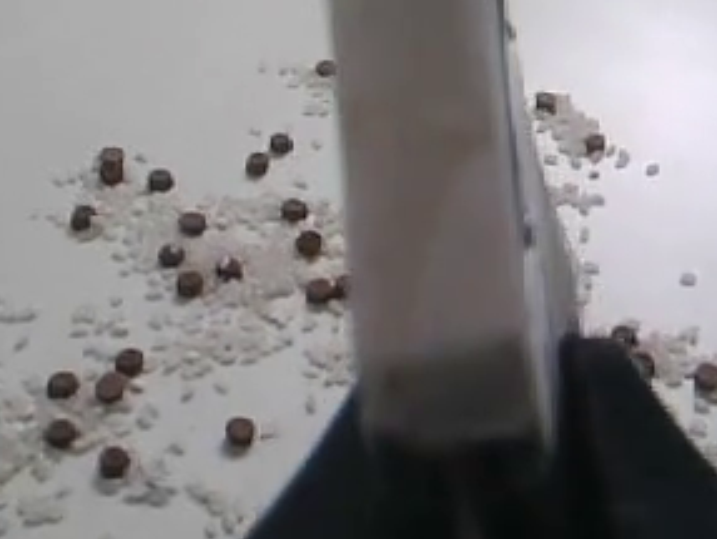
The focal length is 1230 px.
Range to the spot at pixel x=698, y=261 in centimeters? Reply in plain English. Close to 37.2 centimeters.
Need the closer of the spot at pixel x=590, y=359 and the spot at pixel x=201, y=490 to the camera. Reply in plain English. The spot at pixel x=590, y=359 is nearer the lens.
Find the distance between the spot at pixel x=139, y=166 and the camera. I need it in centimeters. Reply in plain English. Close to 40.5 centimeters.
